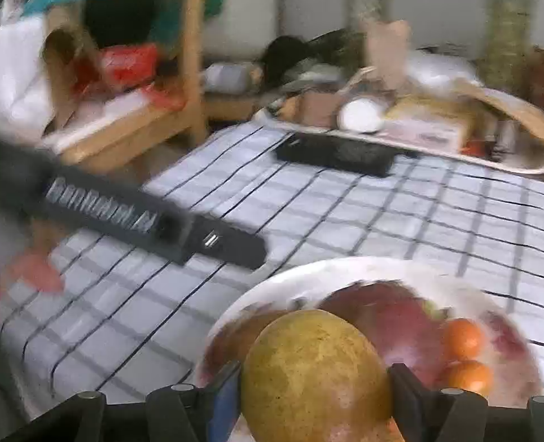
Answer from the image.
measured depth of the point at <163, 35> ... 0.94 meters
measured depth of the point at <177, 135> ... 1.06 meters
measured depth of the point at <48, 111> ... 0.77 meters
